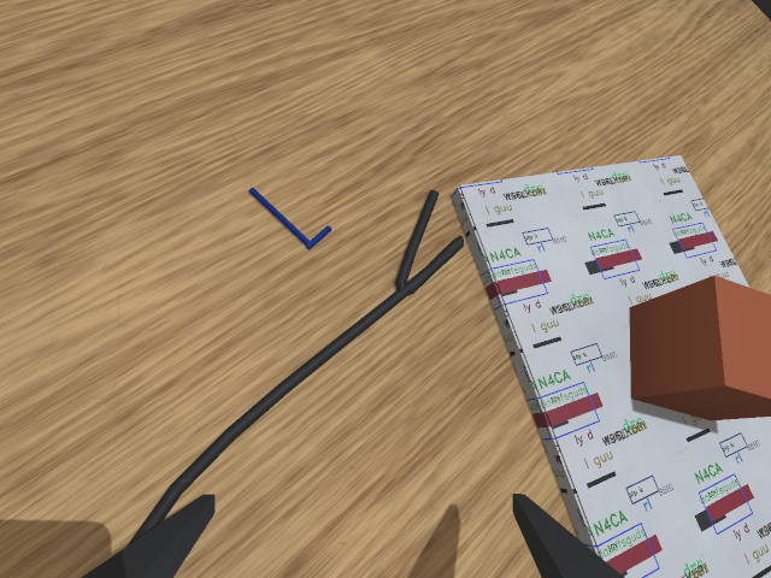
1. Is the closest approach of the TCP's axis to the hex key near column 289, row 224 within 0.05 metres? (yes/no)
no
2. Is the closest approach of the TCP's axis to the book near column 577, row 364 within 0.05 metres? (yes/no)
no
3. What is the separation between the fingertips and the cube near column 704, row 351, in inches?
The separation between the fingertips and the cube near column 704, row 351 measures 5.8 inches.
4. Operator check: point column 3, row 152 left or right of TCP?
To reach point column 3, row 152, the hand has to go left.
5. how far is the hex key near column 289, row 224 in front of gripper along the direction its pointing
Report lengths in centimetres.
For the fingertips to be even with the hex key near column 289, row 224, the arm must advance 5.4 centimetres.
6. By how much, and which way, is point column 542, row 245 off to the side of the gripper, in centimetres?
The lateral move that lines the hand up with point column 542, row 245 is 8.5 centimetres to the right.
